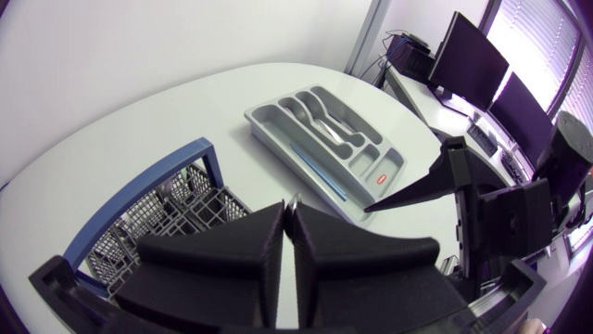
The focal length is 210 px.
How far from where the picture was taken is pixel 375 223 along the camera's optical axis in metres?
0.407

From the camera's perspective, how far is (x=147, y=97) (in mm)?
515

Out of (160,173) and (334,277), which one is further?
(160,173)

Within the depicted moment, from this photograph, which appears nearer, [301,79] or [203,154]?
[203,154]

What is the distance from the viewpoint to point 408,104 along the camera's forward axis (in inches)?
37.70

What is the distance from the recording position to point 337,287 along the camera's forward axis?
0.037m

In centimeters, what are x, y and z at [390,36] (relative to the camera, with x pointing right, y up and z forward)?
(73.4, 81.9, 121.2)

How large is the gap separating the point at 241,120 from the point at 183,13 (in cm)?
35.3

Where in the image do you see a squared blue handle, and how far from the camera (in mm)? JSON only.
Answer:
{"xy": [139, 189], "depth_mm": 139}

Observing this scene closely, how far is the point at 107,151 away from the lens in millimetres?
369

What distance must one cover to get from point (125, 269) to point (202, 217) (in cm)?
12.4

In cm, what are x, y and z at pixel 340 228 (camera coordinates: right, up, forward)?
(1.6, -2.4, 6.1)

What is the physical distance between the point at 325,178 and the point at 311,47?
2.436 ft

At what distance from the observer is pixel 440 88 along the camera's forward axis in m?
1.165

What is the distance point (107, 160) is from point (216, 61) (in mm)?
466

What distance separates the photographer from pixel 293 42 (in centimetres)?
82.2

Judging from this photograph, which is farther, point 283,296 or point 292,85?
point 292,85

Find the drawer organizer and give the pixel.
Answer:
[277,139]

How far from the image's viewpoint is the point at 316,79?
0.761 metres
